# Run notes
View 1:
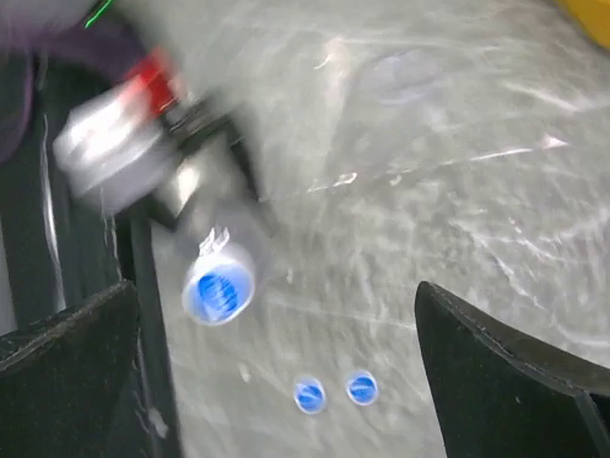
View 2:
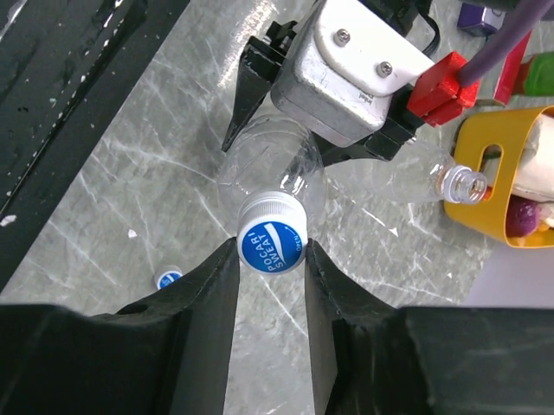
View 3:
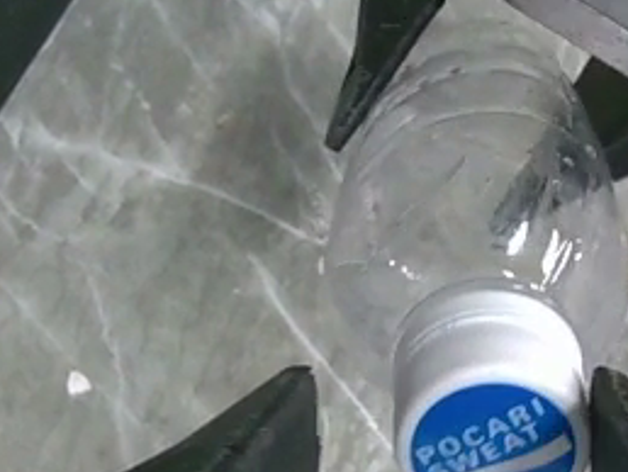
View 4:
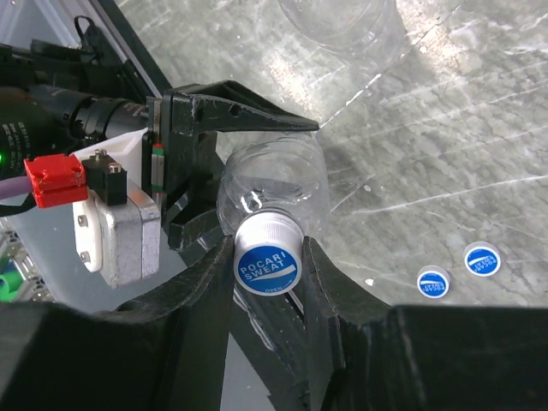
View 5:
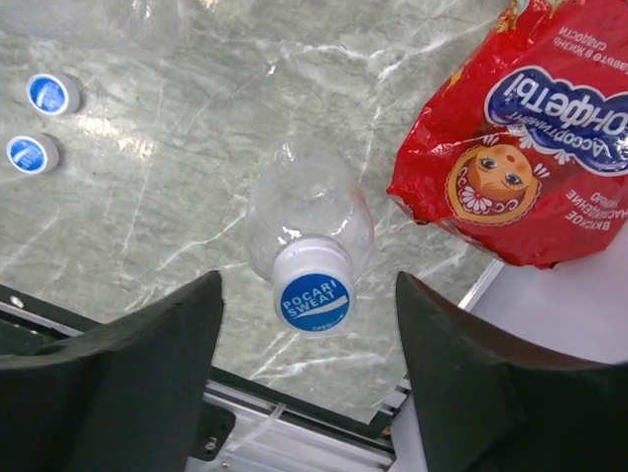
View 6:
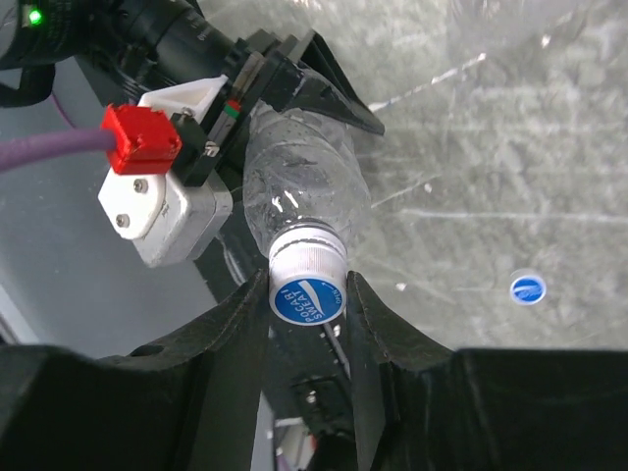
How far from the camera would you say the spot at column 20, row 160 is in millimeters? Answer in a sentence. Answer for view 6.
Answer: From the look of it, the spot at column 20, row 160 is 101 mm from the camera.
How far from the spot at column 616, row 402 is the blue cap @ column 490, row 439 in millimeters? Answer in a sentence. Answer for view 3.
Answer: Measured in 3D, the distance from the blue cap @ column 490, row 439 to the spot at column 616, row 402 is 22 mm.
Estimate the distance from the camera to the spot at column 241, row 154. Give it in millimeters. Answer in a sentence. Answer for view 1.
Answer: The estimated depth of the spot at column 241, row 154 from the camera is 304 mm.
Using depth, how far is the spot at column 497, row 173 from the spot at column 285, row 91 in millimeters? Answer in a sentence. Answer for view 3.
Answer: The Euclidean distance from the spot at column 497, row 173 to the spot at column 285, row 91 measures 219 mm.
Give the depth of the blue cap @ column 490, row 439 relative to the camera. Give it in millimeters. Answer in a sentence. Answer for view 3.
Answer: The blue cap @ column 490, row 439 sits 135 mm from the camera.
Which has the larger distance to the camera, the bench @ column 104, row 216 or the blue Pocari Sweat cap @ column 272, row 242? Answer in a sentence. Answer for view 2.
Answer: Of the bench @ column 104, row 216 and the blue Pocari Sweat cap @ column 272, row 242, the camera is farther from the bench.
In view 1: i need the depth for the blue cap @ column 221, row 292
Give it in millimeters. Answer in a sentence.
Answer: The range from the camera to the blue cap @ column 221, row 292 is 225 mm.
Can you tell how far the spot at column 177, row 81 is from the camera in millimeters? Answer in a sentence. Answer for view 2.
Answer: From the lens, the spot at column 177, row 81 is about 340 mm away.
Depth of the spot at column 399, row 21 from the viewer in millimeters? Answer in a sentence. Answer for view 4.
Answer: The camera sees the spot at column 399, row 21 at a depth of 317 mm.
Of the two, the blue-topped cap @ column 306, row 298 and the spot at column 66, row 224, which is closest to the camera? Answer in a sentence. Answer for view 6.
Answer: Measured from the camera, the closer of the blue-topped cap @ column 306, row 298 and the spot at column 66, row 224 is the blue-topped cap @ column 306, row 298.
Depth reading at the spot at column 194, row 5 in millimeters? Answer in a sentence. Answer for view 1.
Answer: Measured from the camera, the spot at column 194, row 5 is 502 mm away.
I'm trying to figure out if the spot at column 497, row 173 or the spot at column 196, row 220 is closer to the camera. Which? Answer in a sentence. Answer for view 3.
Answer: Looking at the spot at column 497, row 173 and the spot at column 196, row 220, the camera sits closer to the spot at column 497, row 173.
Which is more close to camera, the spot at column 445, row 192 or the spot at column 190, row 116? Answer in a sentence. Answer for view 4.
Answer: Out of the spot at column 445, row 192 and the spot at column 190, row 116, closest to the camera is the spot at column 190, row 116.
